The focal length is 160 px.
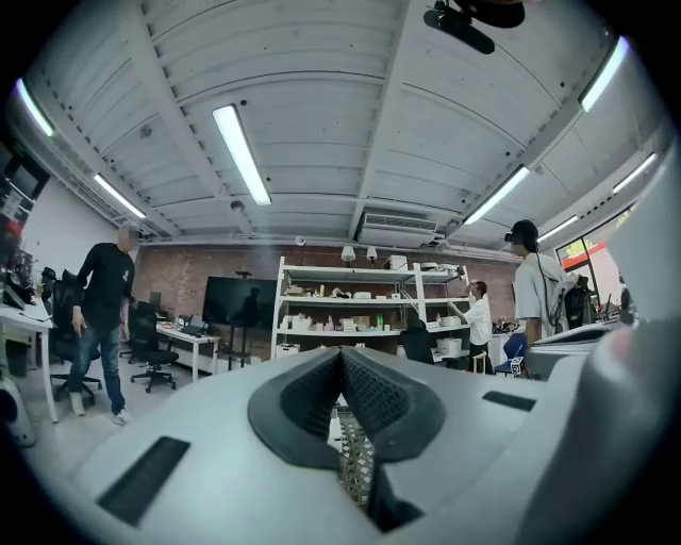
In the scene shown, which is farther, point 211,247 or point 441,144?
point 211,247

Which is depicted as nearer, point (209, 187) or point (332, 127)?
point (332, 127)

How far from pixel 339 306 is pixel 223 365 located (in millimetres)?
2241

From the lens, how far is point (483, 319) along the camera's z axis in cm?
158.9

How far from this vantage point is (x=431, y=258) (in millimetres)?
3053

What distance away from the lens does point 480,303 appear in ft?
5.40

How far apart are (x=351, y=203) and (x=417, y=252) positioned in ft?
5.56

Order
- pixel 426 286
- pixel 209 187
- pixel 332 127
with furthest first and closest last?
pixel 426 286
pixel 209 187
pixel 332 127

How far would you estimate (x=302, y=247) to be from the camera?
2.97 metres

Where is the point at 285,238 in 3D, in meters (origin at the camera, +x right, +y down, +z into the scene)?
(-0.989, -0.592, 2.885)

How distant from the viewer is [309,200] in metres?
2.32

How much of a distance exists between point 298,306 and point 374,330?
1.26m

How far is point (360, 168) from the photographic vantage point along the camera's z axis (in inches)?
68.79

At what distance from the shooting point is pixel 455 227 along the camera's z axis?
253.2 centimetres

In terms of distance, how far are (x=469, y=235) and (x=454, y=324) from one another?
217.5 cm

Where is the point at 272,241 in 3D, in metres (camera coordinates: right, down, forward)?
(-1.227, -0.553, 2.851)

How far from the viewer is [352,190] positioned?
209.2 cm

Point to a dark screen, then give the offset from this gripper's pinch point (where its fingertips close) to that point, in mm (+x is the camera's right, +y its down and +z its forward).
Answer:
(238, 301), offset (-1474, 404, 2013)
